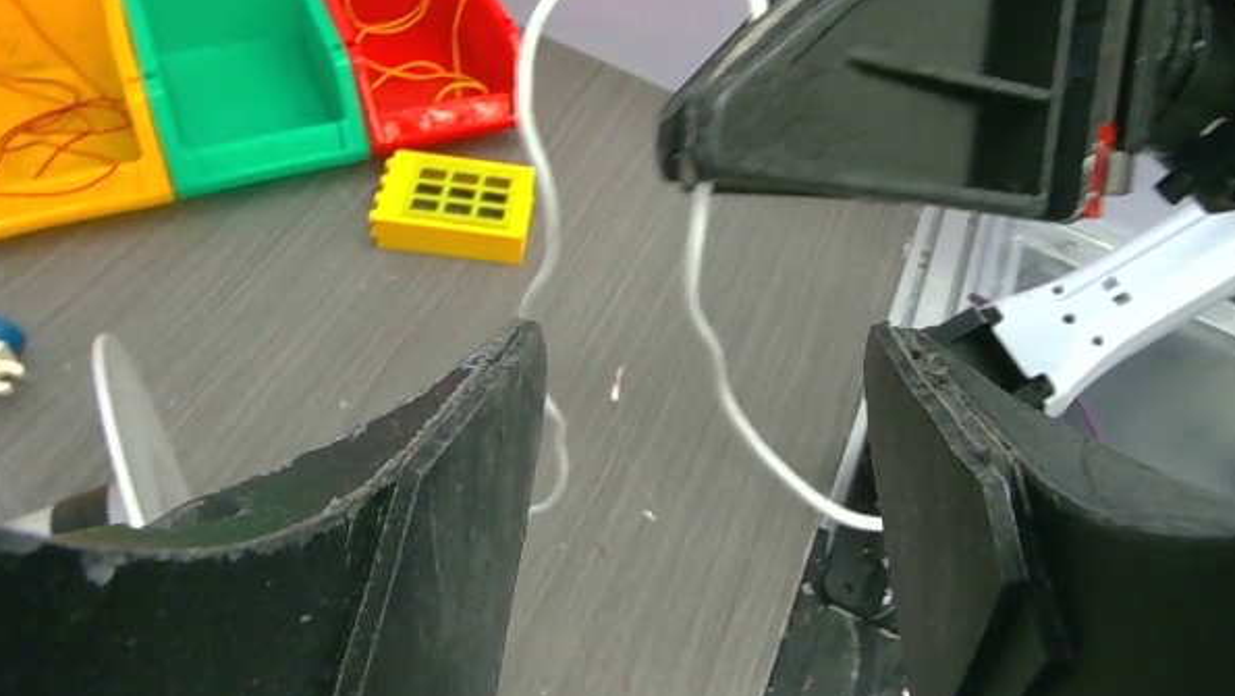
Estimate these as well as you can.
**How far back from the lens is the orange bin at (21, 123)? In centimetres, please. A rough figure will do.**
60

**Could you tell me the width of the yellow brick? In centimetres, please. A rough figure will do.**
7

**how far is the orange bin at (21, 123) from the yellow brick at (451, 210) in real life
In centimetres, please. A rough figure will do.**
30

